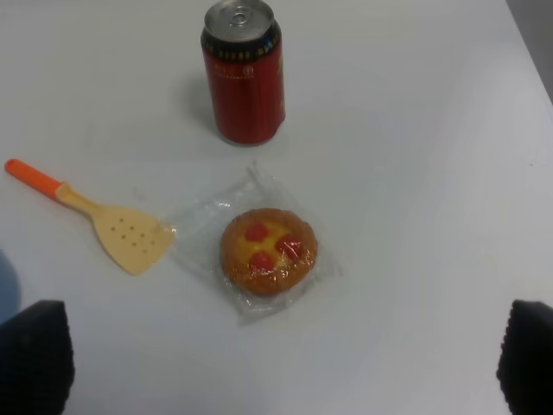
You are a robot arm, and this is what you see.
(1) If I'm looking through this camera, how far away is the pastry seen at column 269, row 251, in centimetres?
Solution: 38.6 cm from the camera.
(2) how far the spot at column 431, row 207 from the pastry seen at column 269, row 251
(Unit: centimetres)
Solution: About 15.2 cm.
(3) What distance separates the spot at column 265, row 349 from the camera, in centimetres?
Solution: The depth is 37.5 cm.
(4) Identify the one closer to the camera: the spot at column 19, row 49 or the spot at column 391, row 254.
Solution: The spot at column 391, row 254 is closer to the camera.
